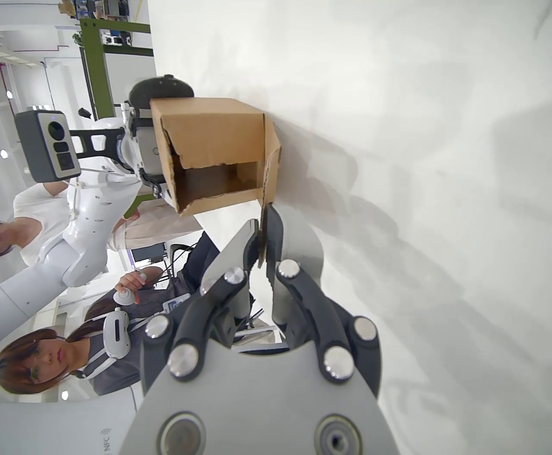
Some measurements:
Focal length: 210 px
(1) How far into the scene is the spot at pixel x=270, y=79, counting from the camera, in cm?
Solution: 16.3 centimetres
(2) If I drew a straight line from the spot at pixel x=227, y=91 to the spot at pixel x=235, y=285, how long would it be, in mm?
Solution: 230 millimetres
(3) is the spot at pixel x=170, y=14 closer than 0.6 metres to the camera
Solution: yes
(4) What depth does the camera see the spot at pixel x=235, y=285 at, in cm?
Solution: 8.0 centimetres
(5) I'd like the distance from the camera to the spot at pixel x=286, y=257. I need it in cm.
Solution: 9.2 centimetres
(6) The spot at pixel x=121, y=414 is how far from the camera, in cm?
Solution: 25.9 centimetres
